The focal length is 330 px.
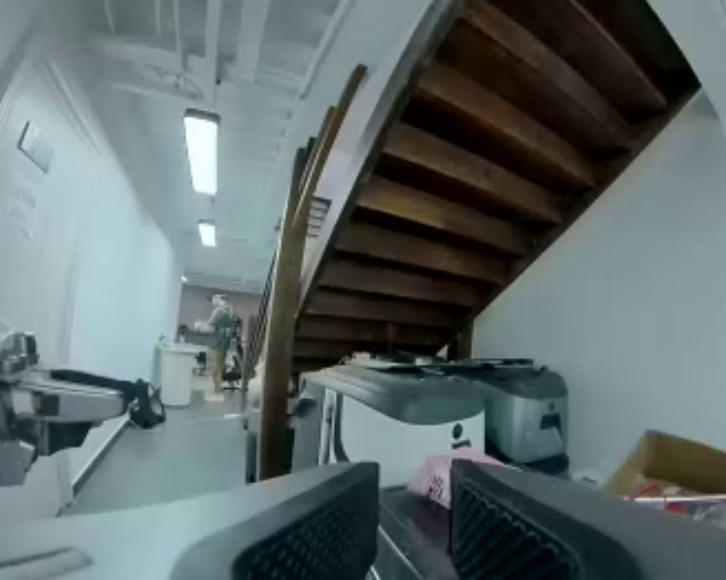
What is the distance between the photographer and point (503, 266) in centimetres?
198.4

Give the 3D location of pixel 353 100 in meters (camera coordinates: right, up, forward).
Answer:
(-0.064, 0.886, 1.464)

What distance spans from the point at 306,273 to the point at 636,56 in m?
1.969

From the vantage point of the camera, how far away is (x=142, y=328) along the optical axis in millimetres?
3452

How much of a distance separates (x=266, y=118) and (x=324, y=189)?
766mm

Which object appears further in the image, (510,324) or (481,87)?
(510,324)

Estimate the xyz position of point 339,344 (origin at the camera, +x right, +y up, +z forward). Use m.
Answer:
(-0.162, -0.369, 2.272)

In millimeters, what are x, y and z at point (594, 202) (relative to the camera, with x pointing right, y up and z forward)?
(1219, 484, 1500)

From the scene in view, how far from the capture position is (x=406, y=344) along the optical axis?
233.9cm

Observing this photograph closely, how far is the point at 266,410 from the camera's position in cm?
186.9

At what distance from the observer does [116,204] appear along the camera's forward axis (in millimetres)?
2387

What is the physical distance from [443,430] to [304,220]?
146.2 centimetres

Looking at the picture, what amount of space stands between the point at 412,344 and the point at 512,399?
3.594ft

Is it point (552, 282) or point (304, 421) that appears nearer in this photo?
point (304, 421)

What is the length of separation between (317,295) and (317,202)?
547 mm

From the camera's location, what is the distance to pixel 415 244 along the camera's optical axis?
1750 mm

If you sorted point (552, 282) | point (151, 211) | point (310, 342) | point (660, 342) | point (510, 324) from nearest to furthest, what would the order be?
point (660, 342)
point (552, 282)
point (510, 324)
point (310, 342)
point (151, 211)

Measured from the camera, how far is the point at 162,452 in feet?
8.594

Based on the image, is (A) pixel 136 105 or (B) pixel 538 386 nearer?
(B) pixel 538 386

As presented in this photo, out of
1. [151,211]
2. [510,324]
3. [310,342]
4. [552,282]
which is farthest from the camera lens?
[151,211]

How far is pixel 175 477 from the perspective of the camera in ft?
7.259

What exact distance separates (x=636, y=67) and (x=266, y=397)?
244.5 centimetres

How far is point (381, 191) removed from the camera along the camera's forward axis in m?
1.448
